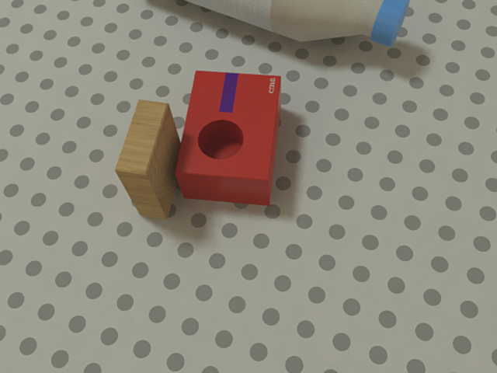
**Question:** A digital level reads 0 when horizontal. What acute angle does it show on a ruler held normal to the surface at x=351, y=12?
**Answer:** about 33°

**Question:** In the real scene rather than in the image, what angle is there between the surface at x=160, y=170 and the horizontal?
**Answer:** about 90°

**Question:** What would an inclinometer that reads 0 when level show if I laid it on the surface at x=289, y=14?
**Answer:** about 74°

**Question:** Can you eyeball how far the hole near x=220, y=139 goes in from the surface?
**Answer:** about 2cm

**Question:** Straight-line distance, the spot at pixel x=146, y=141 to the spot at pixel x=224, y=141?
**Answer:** about 6cm

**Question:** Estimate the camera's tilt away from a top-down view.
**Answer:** about 27°

